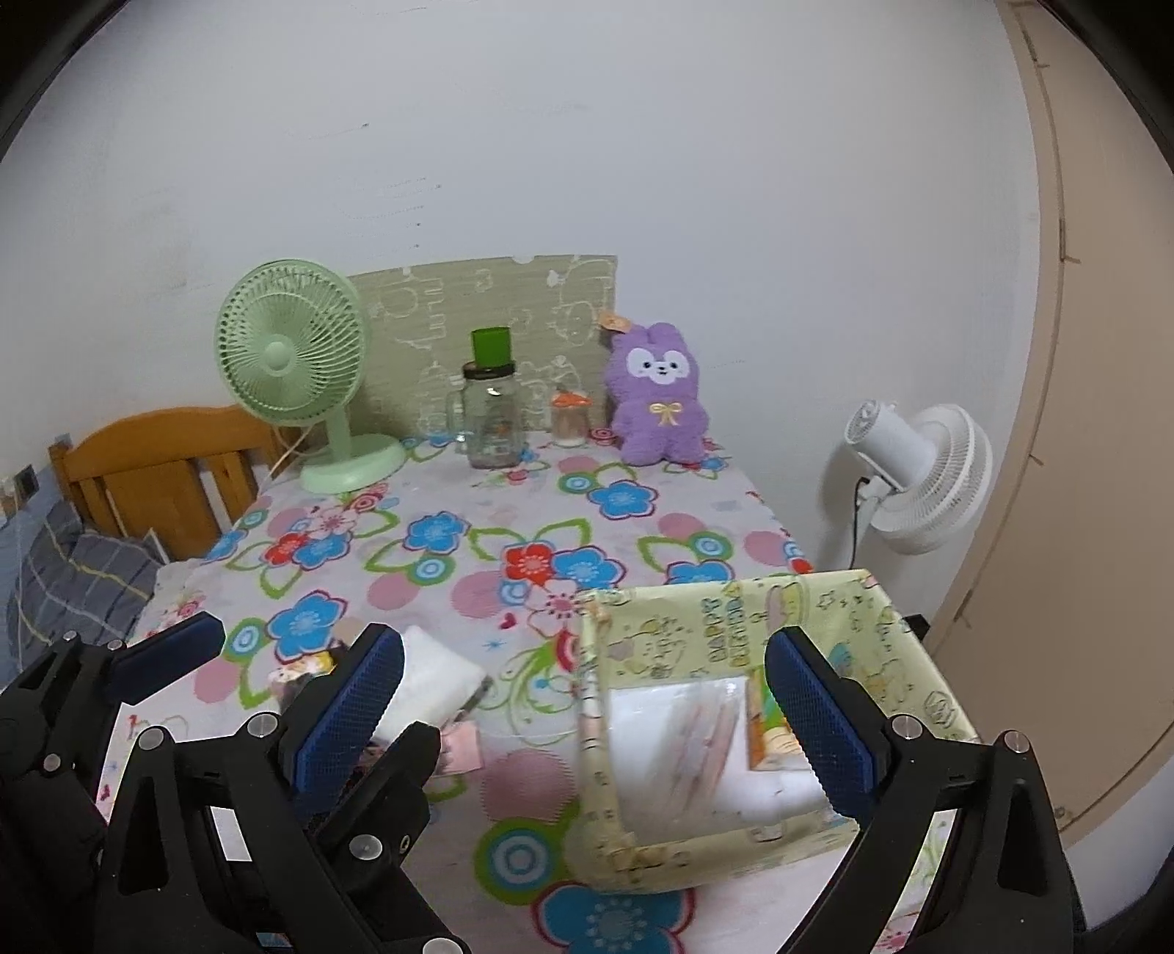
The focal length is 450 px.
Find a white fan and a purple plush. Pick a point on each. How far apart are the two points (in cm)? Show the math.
White fan: at (927, 485), depth ~ 58.8 cm
Purple plush: at (650, 376), depth ~ 60.3 cm
Difference across the image ~ 49.7 cm
Depth difference = 60.3 - 58.8 = 1.5 cm
Straight-line distance = sqrt(difference across the image**2 + depth difference**2) = sqrt(49.7**2 + 1.5**2) = 49.7 cm
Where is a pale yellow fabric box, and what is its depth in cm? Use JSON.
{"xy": [690, 630], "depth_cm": 26.4}
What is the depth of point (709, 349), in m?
0.691
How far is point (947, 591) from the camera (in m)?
1.075
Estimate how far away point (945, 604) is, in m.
1.016
